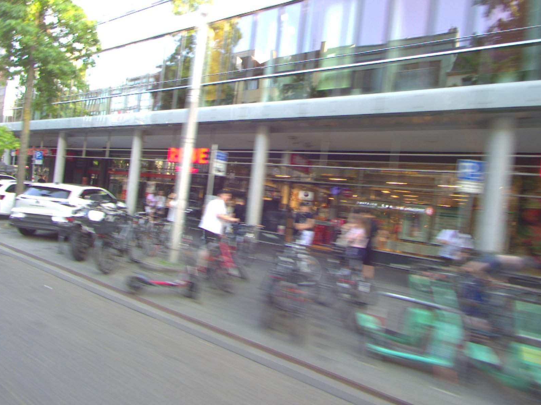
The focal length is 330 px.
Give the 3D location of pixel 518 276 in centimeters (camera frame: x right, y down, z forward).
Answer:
(323, 94, 435)

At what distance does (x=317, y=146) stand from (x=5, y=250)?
954 centimetres

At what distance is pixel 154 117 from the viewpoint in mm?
12999

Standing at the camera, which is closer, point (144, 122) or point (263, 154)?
point (263, 154)

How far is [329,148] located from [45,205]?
910 centimetres

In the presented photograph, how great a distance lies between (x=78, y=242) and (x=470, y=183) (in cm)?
857

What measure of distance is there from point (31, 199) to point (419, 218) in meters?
11.5

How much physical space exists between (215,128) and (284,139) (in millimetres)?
2501

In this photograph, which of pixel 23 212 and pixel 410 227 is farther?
pixel 410 227

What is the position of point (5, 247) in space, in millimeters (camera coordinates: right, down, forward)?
(-6432, 1048, 8026)

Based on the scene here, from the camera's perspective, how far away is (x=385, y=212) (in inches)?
457

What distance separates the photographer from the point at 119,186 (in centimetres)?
2089

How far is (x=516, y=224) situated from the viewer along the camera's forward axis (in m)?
9.66

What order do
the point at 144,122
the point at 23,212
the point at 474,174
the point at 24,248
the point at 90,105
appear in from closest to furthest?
the point at 474,174
the point at 24,248
the point at 23,212
the point at 144,122
the point at 90,105

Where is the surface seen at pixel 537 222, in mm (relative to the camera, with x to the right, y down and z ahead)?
(7487, 541, 9422)

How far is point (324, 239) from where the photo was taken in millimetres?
16180

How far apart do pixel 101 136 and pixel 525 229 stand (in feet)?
57.8

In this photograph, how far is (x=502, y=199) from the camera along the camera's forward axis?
733 centimetres

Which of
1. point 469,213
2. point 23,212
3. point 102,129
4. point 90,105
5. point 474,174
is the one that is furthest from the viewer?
point 90,105

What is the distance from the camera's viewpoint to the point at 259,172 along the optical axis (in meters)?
10.7

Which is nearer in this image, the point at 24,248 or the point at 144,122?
the point at 24,248

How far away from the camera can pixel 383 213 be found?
11.7 meters

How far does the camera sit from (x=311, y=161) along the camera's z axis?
12493 millimetres
